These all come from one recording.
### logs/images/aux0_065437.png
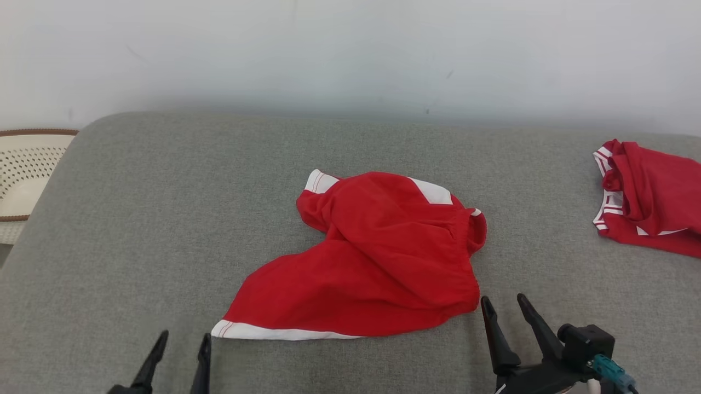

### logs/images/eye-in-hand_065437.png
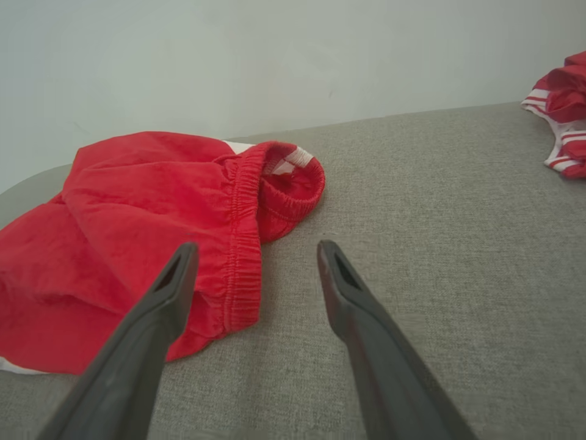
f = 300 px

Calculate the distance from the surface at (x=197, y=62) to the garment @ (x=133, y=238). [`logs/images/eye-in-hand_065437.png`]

Roughly 0.442 m.

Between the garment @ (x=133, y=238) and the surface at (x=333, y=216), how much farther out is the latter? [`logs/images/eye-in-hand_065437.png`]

Roughly 0.053 m.

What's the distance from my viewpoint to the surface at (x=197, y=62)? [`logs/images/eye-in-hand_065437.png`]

Roughly 0.495 m.

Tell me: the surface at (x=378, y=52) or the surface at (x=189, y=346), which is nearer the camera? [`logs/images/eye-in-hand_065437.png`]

The surface at (x=189, y=346).

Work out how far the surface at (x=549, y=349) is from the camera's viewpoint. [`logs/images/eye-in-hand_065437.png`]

Roughly 0.129 m.

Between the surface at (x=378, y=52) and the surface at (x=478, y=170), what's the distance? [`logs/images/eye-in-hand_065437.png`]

Roughly 0.305 m.

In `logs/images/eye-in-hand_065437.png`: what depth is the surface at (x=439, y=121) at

Roughly 0.317 m.

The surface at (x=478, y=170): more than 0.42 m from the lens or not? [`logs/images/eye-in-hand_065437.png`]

No.

